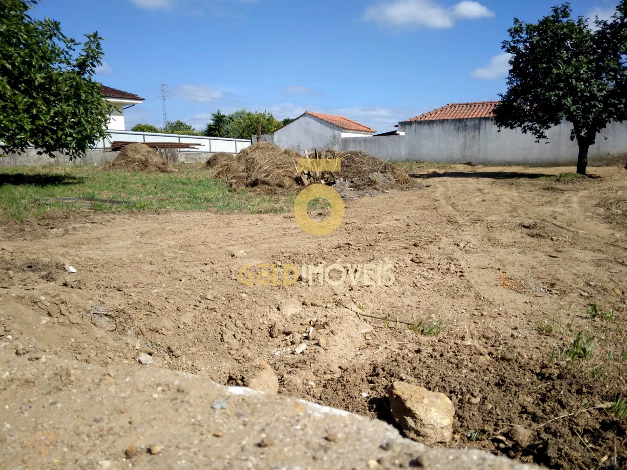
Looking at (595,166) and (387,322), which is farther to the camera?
(595,166)

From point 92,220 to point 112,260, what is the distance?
2.82m

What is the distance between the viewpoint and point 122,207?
29.1 feet

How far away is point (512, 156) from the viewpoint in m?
22.3

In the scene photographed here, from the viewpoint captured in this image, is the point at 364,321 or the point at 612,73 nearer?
the point at 364,321

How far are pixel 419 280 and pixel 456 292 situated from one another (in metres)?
0.46

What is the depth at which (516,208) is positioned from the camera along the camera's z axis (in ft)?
30.9

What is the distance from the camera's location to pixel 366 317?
14.3 ft

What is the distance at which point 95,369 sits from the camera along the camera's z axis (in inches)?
120

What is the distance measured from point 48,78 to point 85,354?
9374 mm

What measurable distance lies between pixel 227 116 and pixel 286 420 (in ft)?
176

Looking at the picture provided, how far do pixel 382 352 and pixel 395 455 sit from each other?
5.35 ft

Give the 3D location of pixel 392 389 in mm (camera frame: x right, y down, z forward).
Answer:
(541, 1055, 3037)

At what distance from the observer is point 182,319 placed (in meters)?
4.13

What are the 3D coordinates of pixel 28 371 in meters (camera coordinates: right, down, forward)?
(-1.87, 0.89, 2.96)

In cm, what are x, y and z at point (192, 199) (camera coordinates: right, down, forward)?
(-285, -84, 1058)

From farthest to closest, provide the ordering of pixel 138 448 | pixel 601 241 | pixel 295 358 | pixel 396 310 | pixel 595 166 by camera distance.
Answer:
pixel 595 166 > pixel 601 241 > pixel 396 310 > pixel 295 358 > pixel 138 448

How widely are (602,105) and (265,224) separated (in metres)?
11.8

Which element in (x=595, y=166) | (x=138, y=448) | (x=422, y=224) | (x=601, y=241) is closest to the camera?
(x=138, y=448)

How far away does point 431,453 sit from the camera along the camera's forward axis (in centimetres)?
219

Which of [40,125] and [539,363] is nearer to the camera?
[539,363]

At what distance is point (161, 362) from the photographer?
367cm

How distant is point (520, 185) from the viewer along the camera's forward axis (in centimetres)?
1324
